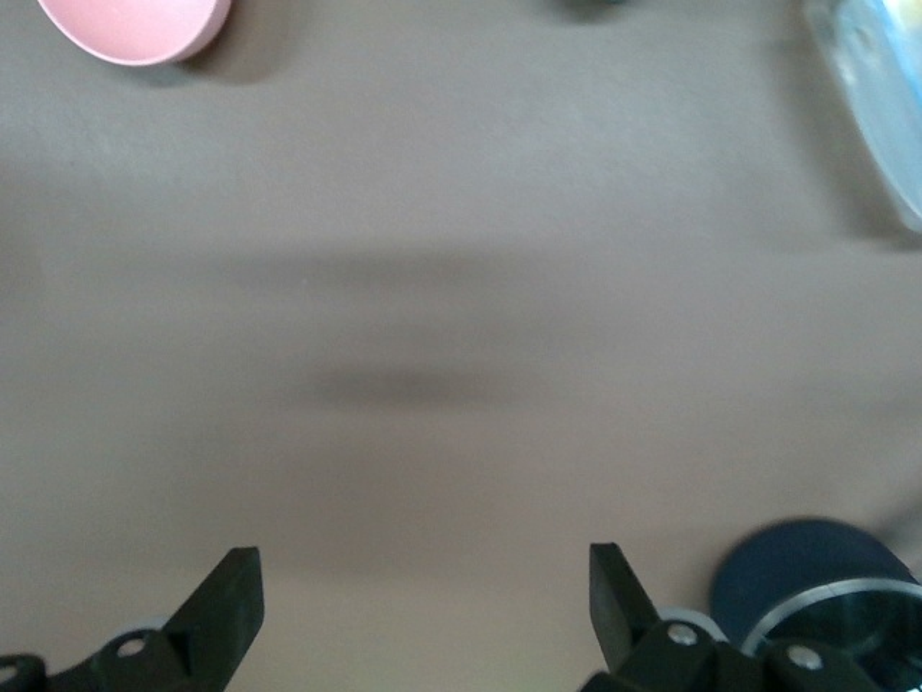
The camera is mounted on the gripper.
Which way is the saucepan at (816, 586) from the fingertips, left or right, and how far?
10.5 inches right
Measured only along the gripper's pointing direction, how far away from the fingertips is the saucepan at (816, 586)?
8.6 inches
